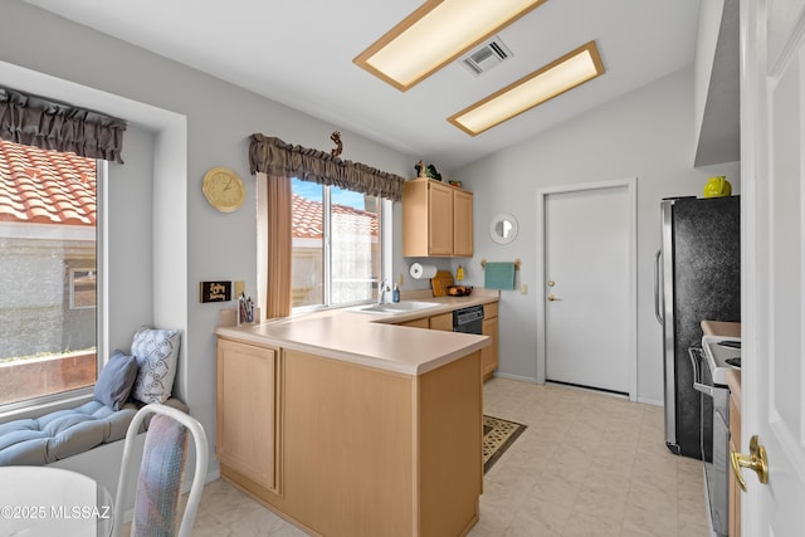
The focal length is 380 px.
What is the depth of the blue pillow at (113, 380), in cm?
210.9
